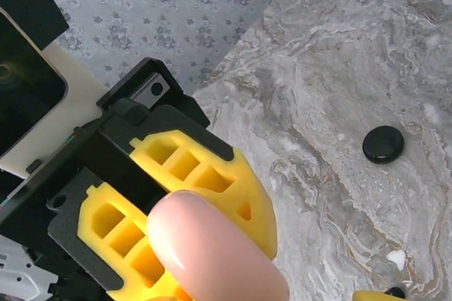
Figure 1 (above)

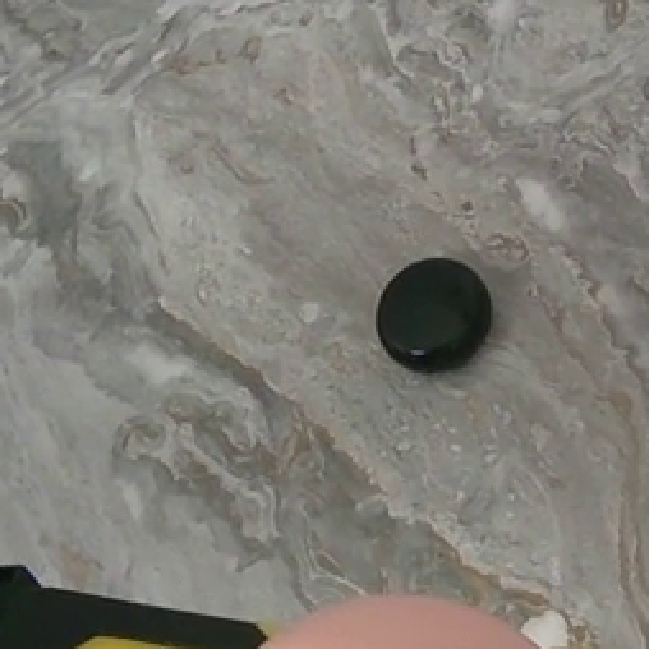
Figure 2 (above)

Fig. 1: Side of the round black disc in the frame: right.
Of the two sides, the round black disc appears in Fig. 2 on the right.
